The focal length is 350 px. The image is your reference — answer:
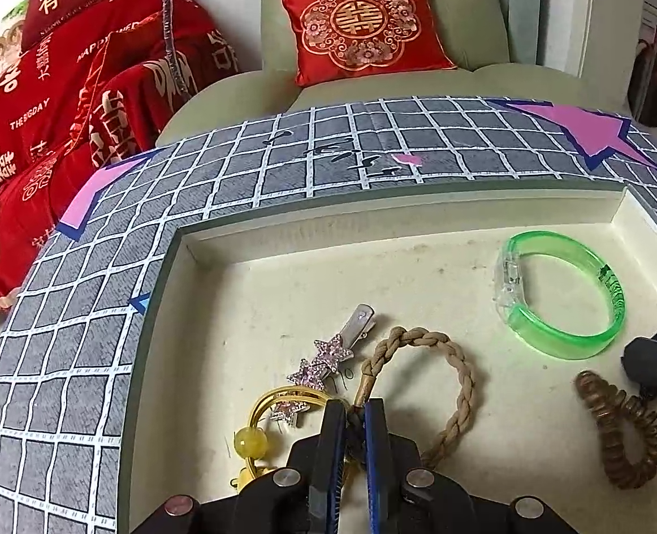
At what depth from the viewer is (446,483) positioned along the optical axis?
0.07 m

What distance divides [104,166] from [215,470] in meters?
0.85

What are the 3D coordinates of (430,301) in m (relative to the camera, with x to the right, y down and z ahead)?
(0.049, 0.016, 0.163)

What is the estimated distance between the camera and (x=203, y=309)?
179 millimetres

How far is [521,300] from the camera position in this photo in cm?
14.1

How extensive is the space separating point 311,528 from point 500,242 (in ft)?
0.58

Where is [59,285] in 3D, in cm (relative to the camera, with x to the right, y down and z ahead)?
(-23.2, 0.5, 23.4)

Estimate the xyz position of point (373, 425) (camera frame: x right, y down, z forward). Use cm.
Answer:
(1.3, 4.6, 9.4)

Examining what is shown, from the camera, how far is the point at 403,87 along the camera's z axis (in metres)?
0.69

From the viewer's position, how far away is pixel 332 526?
0.193 feet

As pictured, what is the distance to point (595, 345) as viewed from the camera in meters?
0.12

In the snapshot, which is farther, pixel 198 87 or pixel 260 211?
pixel 198 87

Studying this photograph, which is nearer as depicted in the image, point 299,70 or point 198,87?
point 299,70

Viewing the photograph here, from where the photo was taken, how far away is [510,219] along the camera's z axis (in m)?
0.19

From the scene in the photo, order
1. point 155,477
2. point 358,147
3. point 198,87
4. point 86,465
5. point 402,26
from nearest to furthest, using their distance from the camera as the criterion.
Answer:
point 155,477 → point 86,465 → point 358,147 → point 402,26 → point 198,87

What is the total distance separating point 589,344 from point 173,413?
18.8 centimetres

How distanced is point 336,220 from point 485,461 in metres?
0.14

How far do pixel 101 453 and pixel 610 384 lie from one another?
0.826 feet

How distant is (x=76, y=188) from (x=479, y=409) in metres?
1.03

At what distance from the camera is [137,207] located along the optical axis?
282 mm

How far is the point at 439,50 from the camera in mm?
771

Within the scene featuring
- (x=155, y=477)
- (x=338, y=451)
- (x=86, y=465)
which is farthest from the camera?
(x=86, y=465)

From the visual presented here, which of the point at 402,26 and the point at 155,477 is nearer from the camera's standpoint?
the point at 155,477
